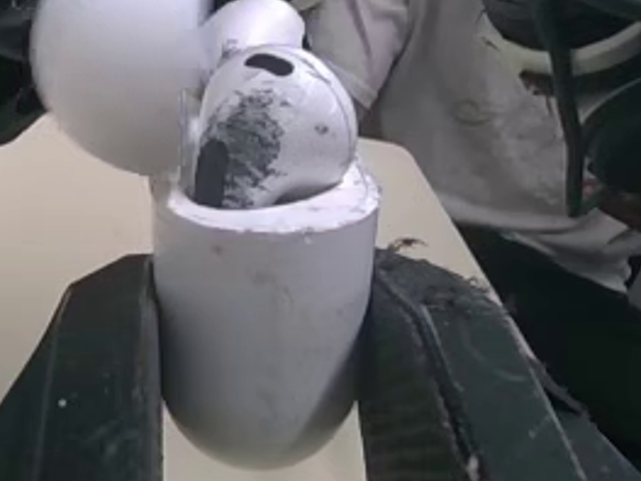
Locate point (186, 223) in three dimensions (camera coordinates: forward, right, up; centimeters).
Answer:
(7.9, -1.1, 0.1)

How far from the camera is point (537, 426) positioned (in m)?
0.070

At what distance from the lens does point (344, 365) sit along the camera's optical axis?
0.085m

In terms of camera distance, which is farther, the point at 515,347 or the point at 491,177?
the point at 491,177

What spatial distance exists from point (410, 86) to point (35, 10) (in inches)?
36.75

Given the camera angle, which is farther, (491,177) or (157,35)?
(491,177)

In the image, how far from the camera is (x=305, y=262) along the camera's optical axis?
0.258 ft

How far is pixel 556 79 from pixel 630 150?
0.049 meters

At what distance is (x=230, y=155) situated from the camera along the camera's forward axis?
0.079 m

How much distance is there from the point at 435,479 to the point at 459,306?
0.016m

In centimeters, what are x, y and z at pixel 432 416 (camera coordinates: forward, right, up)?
(7.1, 0.8, -1.2)

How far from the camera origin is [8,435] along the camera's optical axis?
0.220 ft

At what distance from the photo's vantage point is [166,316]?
8.5cm

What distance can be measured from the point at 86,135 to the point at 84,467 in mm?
47

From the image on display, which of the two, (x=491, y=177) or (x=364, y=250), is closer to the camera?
(x=364, y=250)

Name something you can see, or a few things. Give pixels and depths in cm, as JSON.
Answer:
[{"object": "earbud case", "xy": [257, 330], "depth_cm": 8.1}]

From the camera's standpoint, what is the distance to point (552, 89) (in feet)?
1.014

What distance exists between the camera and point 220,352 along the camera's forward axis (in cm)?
8.2
